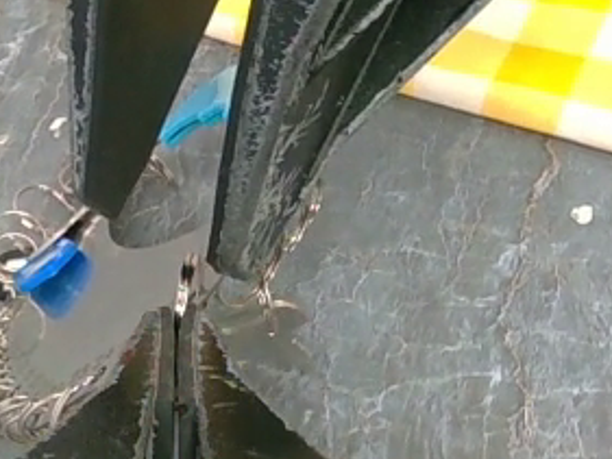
> Relative to point column 554, row 301, how far back does point column 1, row 199 sit (centimeters)?
5.0 centimeters
> Relative to point column 556, row 320, how far back does point column 351, row 175 sit (centimeters)?
4.1 centimeters
> I'm wondering how far point column 275, row 303 is from point column 445, row 420. [centimeters]
6.6 centimeters
